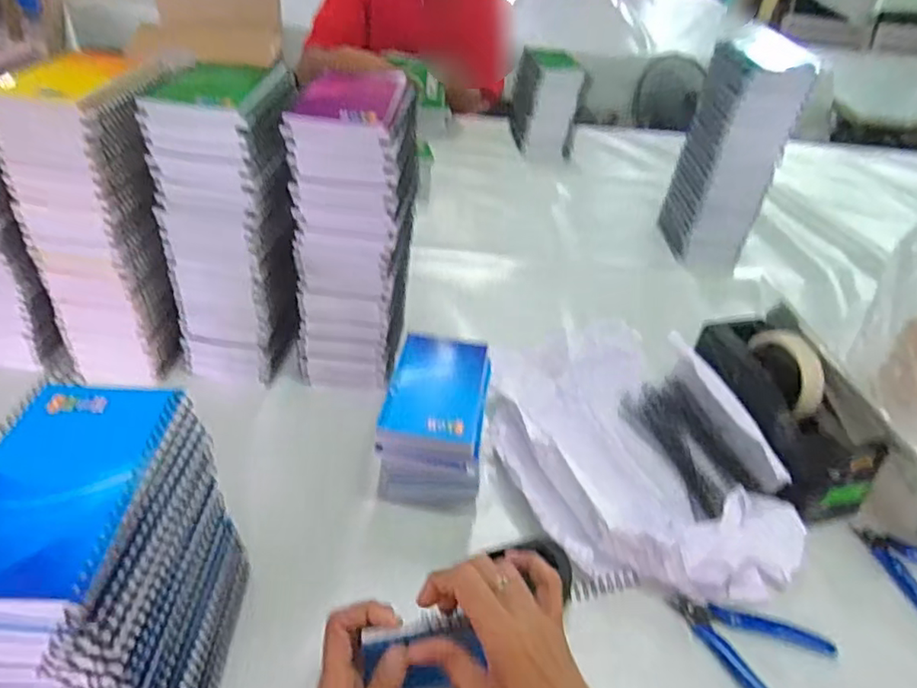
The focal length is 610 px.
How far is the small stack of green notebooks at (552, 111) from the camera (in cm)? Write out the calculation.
Opposite edges: (557, 50), (534, 161)
Actual span ≈ 22.1 cm
Span in pixels = √((557 − 534)² + (161 − 50)²) = 113 px
Depth = focal length × actual span ÷ span in pixels = 610 × 22.1 ÷ 113 = 119.3 cm
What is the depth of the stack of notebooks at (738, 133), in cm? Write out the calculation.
Opposite edges: (779, 32), (681, 261)
Actual span ≈ 35.9 cm
Span in pixels = √((779 − 681)² + (261 − 32)²) = 249 px
Depth = focal length × actual span ÷ span in pixels = 610 × 35.9 ÷ 249 = 87.9 cm
